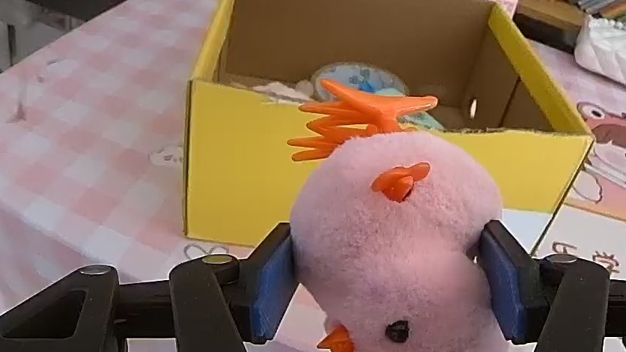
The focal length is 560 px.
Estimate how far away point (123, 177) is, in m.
0.358
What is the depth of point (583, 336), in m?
0.072
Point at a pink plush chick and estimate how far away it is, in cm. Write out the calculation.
Location: (398, 249)
Edge pixels: (292, 238), (481, 230)
Size in the image = √((481 − 292)² + (238 − 230)²) = 189 px
Actual size ≈ 4.4 cm
Depth = focal length × actual size ÷ size in the image = 560 × 4.4 ÷ 189 = 13.0 cm
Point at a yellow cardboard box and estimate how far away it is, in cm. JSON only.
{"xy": [270, 174], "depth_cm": 30.9}
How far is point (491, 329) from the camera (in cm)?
12.0
